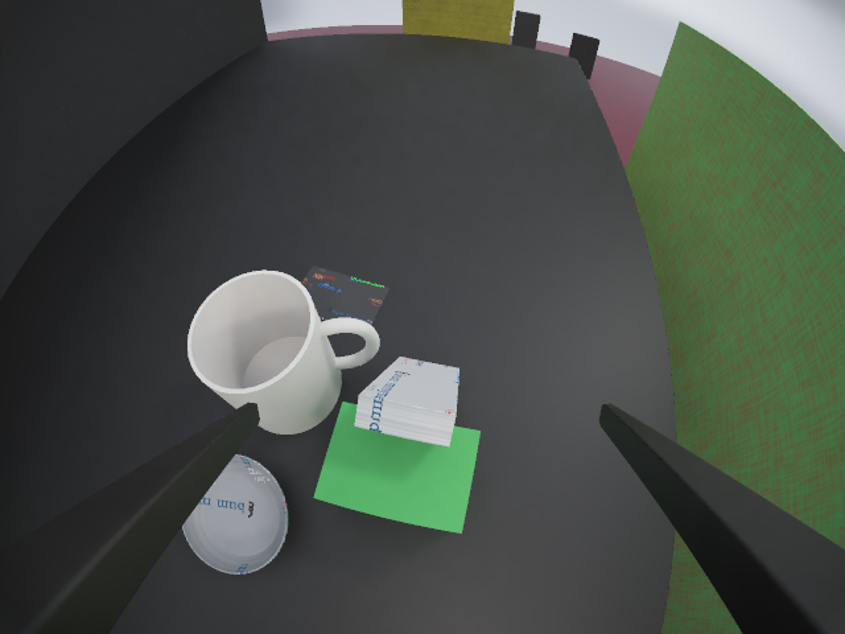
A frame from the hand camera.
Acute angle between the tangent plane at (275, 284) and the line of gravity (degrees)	0°
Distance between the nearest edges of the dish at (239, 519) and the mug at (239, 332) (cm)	3cm
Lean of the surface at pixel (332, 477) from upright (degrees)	90°
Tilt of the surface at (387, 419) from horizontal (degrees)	36°
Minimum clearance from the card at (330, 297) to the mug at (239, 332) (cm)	2cm
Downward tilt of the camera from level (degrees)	58°
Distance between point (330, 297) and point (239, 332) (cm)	10cm
